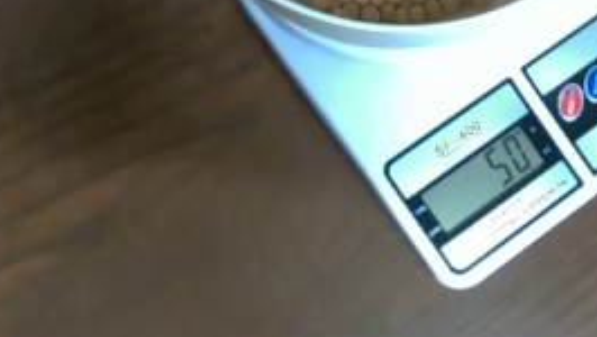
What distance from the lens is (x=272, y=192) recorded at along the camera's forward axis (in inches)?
12.51

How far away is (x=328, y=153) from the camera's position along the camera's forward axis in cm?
32.0

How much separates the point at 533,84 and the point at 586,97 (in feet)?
0.081

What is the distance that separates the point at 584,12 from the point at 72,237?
0.783ft

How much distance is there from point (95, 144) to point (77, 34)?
51 millimetres

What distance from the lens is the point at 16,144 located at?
1.077 feet

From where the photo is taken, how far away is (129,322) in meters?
0.311

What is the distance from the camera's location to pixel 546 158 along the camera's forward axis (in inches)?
11.70

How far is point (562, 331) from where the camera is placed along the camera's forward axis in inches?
11.78

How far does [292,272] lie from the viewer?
311mm

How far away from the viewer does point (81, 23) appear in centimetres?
33.7

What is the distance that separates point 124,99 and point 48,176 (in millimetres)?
45

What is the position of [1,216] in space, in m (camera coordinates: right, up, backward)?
(-0.124, -0.020, -0.323)

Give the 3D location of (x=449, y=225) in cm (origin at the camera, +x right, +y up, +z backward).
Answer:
(6.3, -2.4, -29.4)

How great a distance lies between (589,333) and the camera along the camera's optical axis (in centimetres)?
29.8

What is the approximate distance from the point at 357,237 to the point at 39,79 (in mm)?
155

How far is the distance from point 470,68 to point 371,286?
0.331 ft

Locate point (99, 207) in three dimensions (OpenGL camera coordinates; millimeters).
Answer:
(-83, -17, -321)
